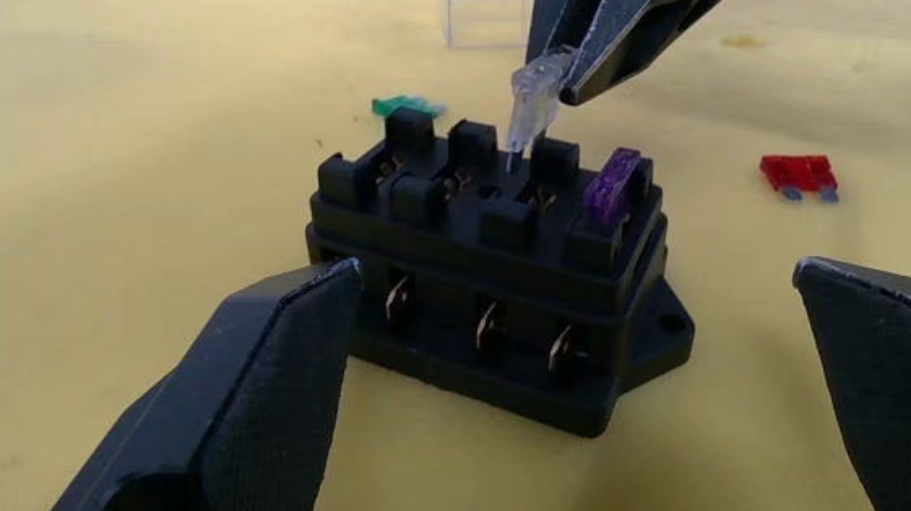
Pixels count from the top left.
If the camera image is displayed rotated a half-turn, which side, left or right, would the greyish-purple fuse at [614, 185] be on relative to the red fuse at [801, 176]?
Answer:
Right
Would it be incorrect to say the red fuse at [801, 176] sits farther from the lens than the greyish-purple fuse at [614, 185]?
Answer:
No
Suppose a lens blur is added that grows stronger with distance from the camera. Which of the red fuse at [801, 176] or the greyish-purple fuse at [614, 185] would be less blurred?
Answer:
The greyish-purple fuse
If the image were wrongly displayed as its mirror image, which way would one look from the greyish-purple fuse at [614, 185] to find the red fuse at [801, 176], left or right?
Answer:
Left
